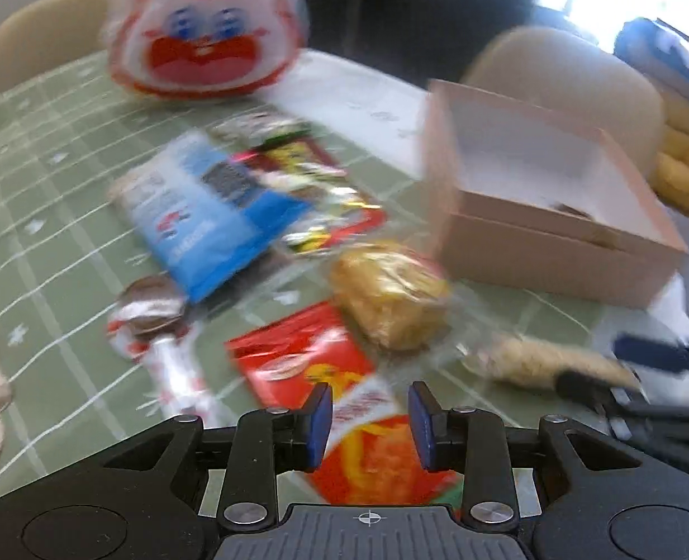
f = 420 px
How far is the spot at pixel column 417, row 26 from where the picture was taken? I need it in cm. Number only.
191.5
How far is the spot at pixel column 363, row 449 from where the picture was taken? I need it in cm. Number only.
18.4
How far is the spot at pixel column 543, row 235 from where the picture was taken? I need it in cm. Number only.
24.6
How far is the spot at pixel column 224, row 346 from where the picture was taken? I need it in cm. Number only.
22.5
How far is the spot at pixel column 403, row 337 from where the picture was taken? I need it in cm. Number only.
22.5
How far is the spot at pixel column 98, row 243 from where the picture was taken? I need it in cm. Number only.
26.5
